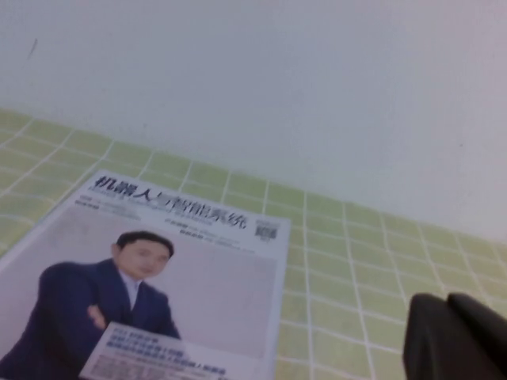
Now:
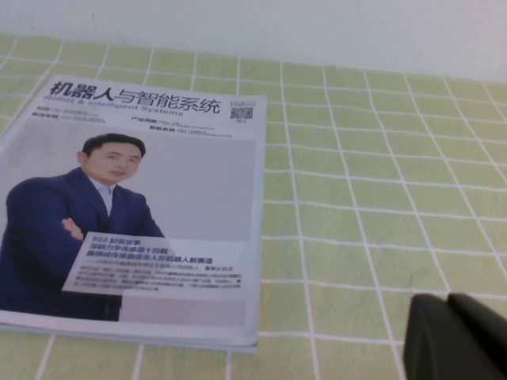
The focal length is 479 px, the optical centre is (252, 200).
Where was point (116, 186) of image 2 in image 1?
[142, 282]
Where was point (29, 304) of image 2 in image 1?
out of view
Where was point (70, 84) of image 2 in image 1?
[114, 180]
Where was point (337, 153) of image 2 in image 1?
[352, 285]
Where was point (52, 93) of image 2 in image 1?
[96, 185]
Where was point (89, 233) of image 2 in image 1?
[111, 323]
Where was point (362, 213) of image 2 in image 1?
[372, 349]
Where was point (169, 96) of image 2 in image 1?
[201, 206]
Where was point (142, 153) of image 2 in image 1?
[170, 255]
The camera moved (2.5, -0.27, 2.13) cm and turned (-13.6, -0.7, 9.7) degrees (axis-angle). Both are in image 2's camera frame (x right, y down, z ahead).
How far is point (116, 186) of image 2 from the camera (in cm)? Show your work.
Same point in image 1: (142, 282)
Lens distortion: small
With the camera's turn undone = (142, 282) rotated by (13.6, 0.7, -9.7) degrees = (155, 184)
Shift in x = 155 - 116 = 39 px
Pixels from centre = 155 - 252 = -97 px
Depth = (focal length * move right - pixels from centre * move ahead) / shift = (479 * 2.5 - (-97) * 2.13) / 39 = (1197.5 - (-206.61)) / 39 = 1404.11 / 39 = 36.0 cm
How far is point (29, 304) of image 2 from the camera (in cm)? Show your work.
Same point in image 1: out of view, so can't triangulate
Depth ≈ 27.2 cm
